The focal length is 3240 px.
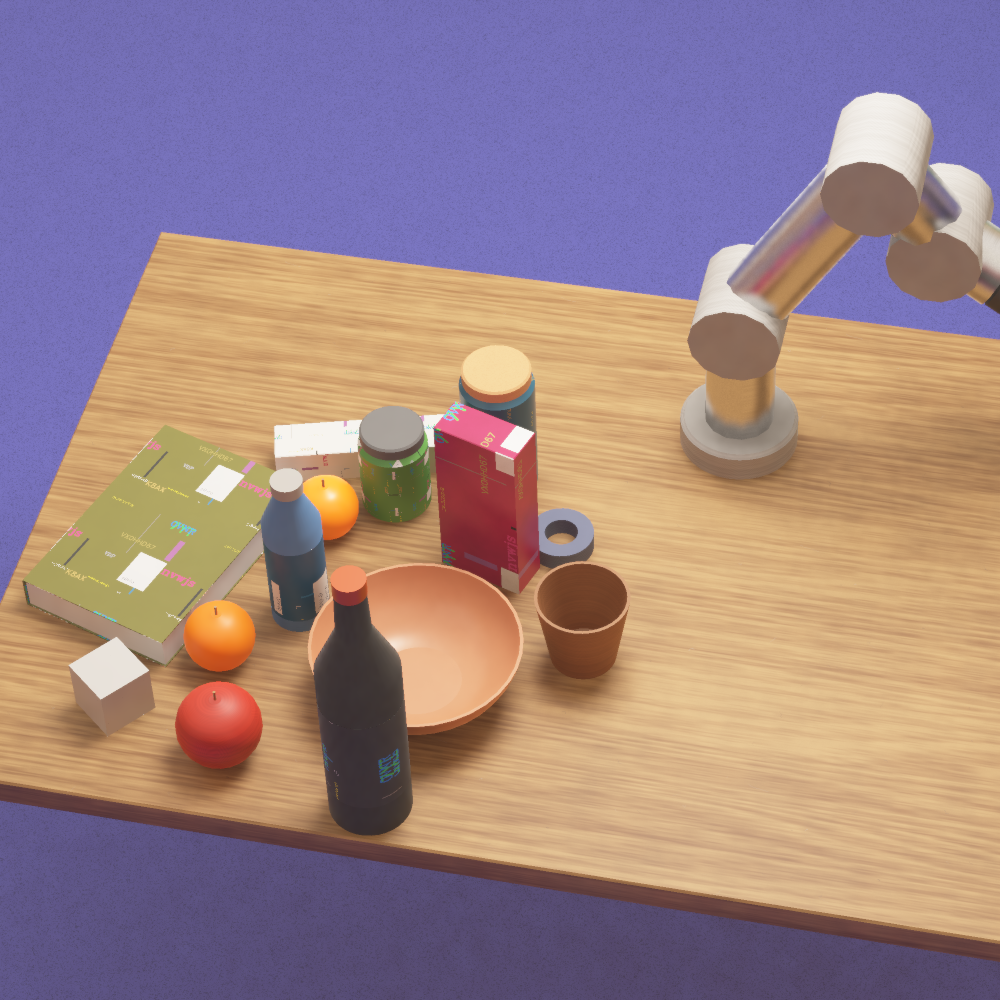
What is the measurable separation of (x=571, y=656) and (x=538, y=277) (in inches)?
53.45

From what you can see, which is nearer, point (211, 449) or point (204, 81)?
point (211, 449)

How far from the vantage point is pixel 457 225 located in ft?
14.209

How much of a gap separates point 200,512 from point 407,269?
42.1 cm

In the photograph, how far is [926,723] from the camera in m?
2.952

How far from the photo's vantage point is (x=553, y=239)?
14.126 ft

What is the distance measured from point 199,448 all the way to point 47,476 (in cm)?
90.6

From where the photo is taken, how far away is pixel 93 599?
9.980 ft

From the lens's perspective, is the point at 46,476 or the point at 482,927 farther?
the point at 46,476

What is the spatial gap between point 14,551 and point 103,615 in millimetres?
951

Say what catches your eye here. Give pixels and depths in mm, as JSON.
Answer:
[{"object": "book", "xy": [156, 545], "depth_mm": 3086}, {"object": "box", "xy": [487, 497], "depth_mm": 2998}]

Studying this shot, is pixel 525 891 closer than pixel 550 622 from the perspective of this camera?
No

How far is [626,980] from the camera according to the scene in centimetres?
349.3

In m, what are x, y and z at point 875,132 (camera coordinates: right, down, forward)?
(0.333, -0.326, 2.874)

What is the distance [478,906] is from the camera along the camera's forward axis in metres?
3.566

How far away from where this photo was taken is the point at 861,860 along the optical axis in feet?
9.347

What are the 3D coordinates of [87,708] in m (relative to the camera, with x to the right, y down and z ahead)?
(-0.379, 0.192, 2.982)

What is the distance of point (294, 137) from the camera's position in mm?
4465
